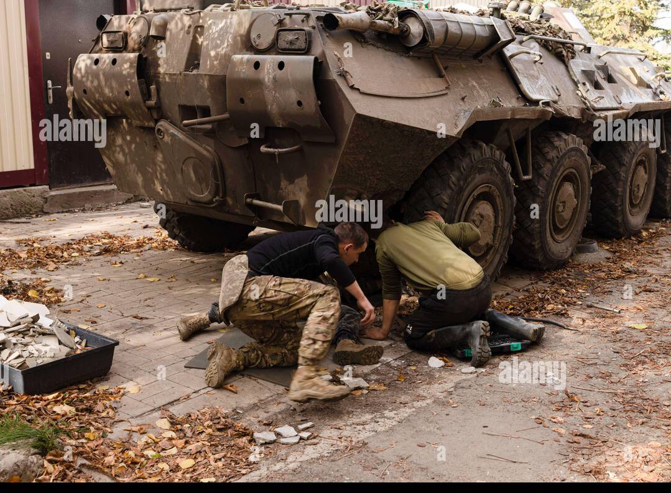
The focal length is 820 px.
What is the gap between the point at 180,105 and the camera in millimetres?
6611

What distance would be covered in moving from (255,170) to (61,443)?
2.88m

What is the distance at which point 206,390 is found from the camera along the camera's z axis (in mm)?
5087

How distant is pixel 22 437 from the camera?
4.15m

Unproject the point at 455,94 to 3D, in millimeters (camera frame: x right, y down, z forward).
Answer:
(965, -1223, 6535)

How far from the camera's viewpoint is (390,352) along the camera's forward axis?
5851mm

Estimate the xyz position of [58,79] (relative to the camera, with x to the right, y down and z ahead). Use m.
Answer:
(-3.80, -2.29, 11.22)

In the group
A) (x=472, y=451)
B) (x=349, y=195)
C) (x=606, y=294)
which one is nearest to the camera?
(x=472, y=451)

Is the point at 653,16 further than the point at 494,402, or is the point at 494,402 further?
the point at 653,16

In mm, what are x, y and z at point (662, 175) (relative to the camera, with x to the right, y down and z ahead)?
(4415, -961, 10930)

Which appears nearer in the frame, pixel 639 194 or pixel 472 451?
pixel 472 451

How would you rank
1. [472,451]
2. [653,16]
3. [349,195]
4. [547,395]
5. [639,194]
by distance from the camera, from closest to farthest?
[472,451], [547,395], [349,195], [639,194], [653,16]

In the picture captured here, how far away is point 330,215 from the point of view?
20.2ft

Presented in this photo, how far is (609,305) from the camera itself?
709 cm

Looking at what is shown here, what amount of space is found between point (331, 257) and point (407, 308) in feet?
6.36

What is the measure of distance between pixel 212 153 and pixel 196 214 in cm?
144

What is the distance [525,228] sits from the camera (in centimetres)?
780

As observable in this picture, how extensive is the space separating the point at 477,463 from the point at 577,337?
2424 mm

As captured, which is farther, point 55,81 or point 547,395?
point 55,81

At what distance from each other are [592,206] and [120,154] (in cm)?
548

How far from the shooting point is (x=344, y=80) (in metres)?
5.70

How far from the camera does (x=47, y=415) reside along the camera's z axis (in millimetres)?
4596

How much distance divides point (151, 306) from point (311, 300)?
92.0 inches
